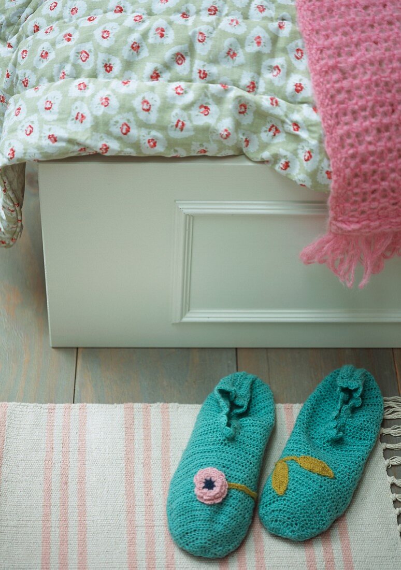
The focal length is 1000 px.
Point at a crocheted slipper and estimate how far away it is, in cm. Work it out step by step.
Pixel: (222, 468)
Edge pixels: (196, 555), (249, 375)
Apparent size = √((249 − 196)² + (555 − 375)²) = 188 px
True size ≈ 22.2 cm
Distance from the camera = focal length × true size ÷ apparent size = 1000 × 22.2 ÷ 188 = 118.1 cm
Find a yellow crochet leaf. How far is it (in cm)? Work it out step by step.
Pixel: (314, 466)
Edge pixels: (293, 457), (333, 474)
Apparent size = √((333 − 293)² + (474 − 457)²) = 43 px
True size ≈ 5.2 cm
Distance from the camera = focal length × true size ÷ apparent size = 1000 × 5.2 ÷ 43 = 120.9 cm
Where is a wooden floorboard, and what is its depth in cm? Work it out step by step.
Pixel: (149, 374)
Edge pixels: (76, 378), (235, 369)
Apparent size = √((235 − 76)² + (378 − 369)²) = 159 px
True size ≈ 21.2 cm
Distance from the camera = focal length × true size ÷ apparent size = 1000 × 21.2 ÷ 159 = 133.3 cm
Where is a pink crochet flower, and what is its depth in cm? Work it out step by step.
Pixel: (210, 485)
Edge pixels: (206, 467), (215, 503)
Apparent size = √((215 − 206)² + (503 − 467)²) = 37 px
True size ≈ 4.3 cm
Distance from the camera = focal length × true size ÷ apparent size = 1000 × 4.3 ÷ 37 = 116.2 cm
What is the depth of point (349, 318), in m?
1.32
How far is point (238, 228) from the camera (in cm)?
122.3
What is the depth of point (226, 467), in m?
1.18
